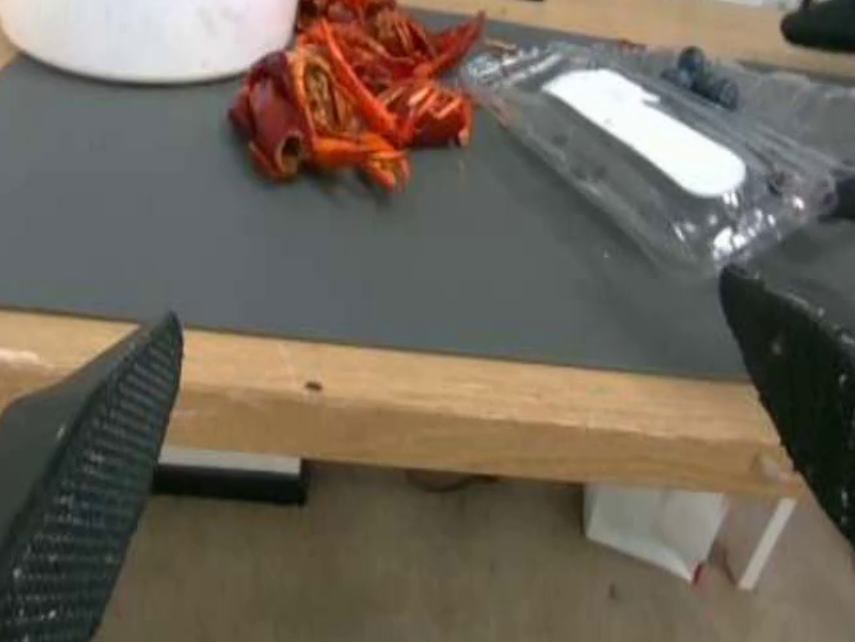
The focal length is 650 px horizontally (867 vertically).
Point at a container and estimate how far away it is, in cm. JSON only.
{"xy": [687, 154], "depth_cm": 32.3}
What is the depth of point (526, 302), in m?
0.28
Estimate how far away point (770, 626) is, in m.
1.12
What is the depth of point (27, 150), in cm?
30.7
